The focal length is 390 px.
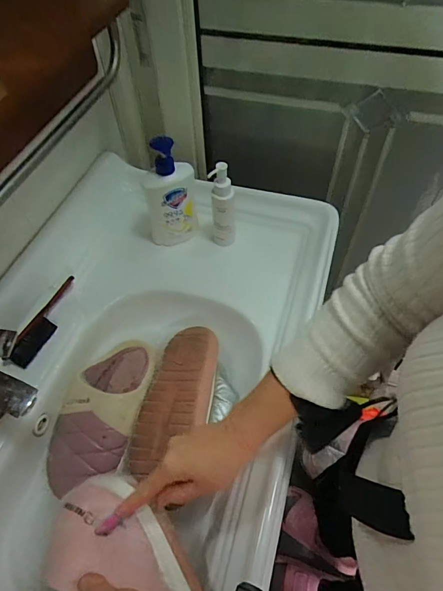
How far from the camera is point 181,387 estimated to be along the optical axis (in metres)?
0.58

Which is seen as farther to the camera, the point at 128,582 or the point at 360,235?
the point at 360,235

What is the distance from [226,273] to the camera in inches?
30.92

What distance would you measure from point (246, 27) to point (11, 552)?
2.894 feet

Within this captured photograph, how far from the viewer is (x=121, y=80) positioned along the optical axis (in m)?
0.73

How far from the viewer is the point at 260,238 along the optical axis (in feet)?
2.48

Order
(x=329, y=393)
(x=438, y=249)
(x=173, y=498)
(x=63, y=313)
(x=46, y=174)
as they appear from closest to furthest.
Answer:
(x=438, y=249) → (x=329, y=393) → (x=173, y=498) → (x=63, y=313) → (x=46, y=174)

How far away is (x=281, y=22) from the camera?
640 millimetres

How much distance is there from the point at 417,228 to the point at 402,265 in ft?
0.10

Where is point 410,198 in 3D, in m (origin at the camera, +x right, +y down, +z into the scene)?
(0.370, -0.191, 0.758)

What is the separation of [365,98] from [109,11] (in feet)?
1.40

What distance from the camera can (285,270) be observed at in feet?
2.53

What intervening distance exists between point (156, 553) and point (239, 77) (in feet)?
2.34

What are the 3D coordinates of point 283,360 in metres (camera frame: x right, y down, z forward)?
(0.063, 0.067, 0.396)

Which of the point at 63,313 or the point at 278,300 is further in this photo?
the point at 278,300

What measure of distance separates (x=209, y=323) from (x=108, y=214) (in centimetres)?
29.6

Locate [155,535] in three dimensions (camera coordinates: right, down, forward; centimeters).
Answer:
(-7.2, 26.1, 42.1)

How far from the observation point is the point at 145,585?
1.206ft

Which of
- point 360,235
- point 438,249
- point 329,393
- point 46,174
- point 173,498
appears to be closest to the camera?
point 438,249

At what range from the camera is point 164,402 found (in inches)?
22.98

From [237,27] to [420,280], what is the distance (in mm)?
613

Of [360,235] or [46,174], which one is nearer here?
[46,174]

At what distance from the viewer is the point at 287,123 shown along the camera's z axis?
0.75 metres
